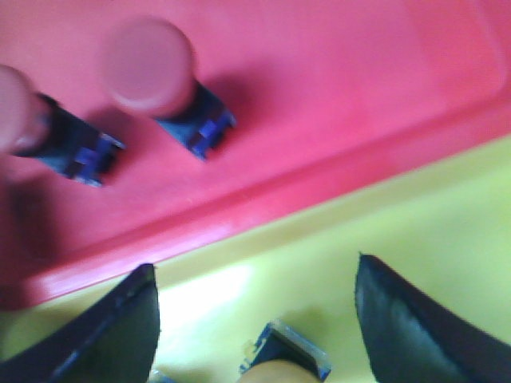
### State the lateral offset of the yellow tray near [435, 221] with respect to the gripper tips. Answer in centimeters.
9.2 cm to the right

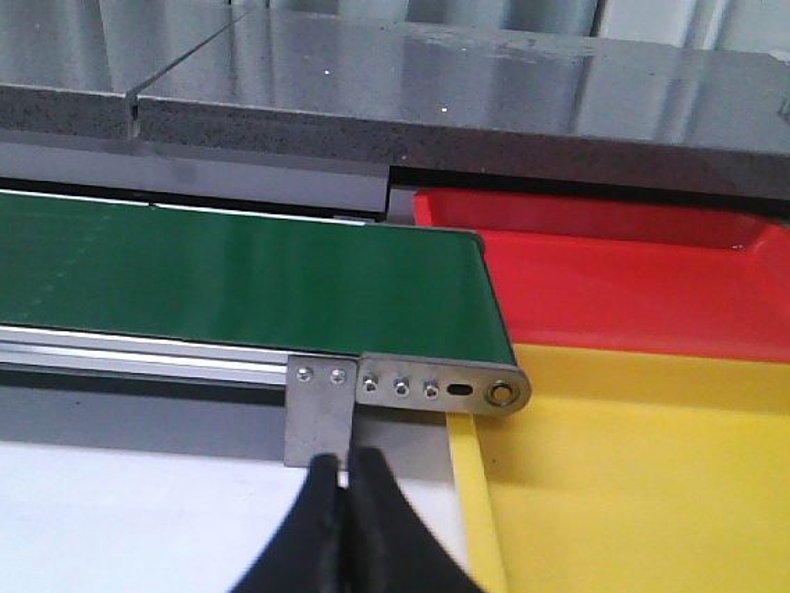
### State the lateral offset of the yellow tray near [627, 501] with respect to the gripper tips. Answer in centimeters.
13.8 cm to the right

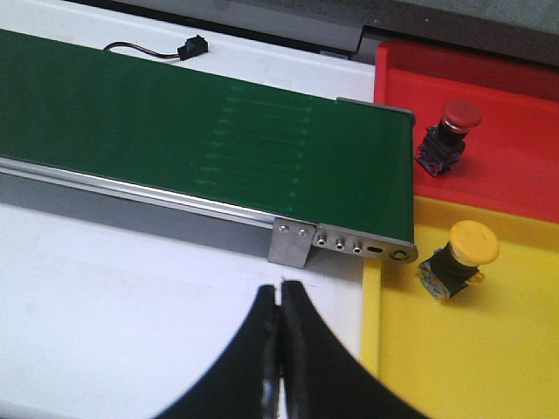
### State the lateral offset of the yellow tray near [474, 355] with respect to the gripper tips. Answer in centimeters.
15.7 cm to the right

